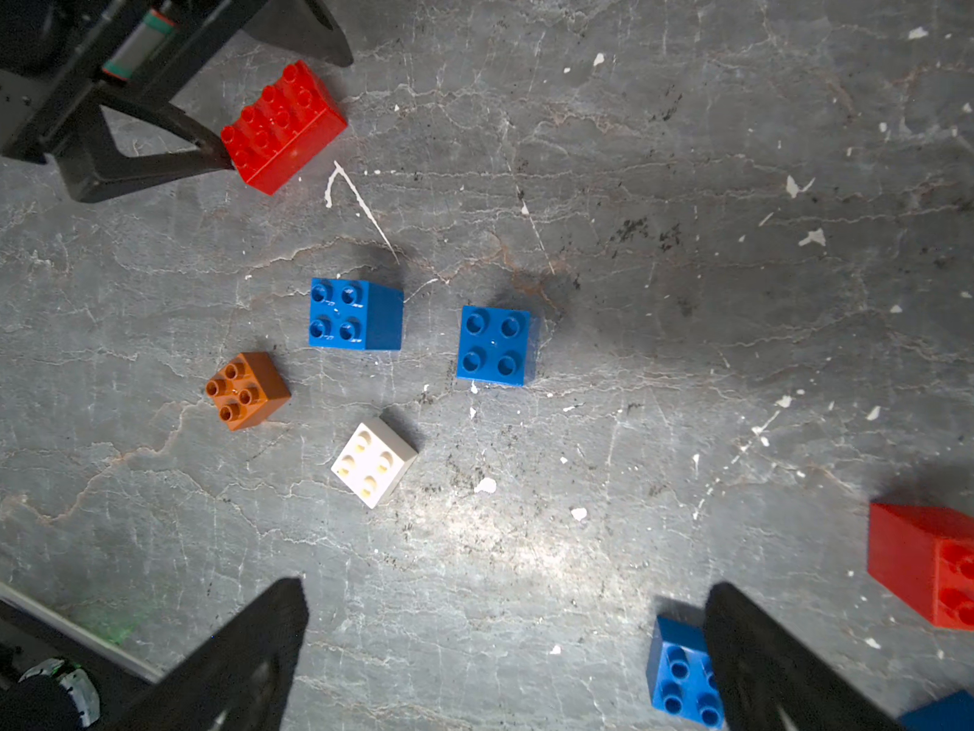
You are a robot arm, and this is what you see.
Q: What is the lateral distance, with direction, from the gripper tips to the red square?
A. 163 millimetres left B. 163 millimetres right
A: B
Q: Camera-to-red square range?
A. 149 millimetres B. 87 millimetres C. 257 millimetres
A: A
